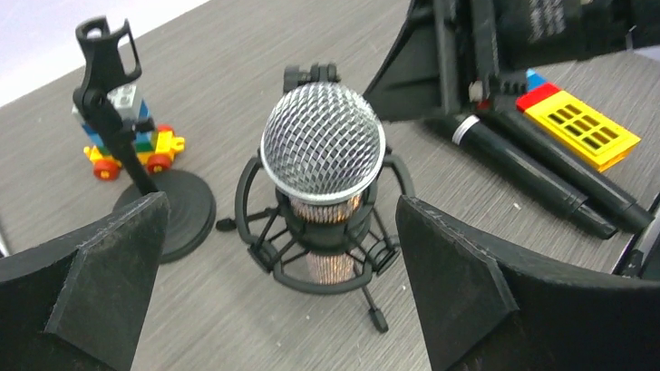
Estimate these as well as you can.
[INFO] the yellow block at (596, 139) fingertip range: 43 cm
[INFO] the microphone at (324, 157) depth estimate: 15 cm
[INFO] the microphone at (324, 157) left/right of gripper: right
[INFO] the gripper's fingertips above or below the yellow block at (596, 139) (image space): below
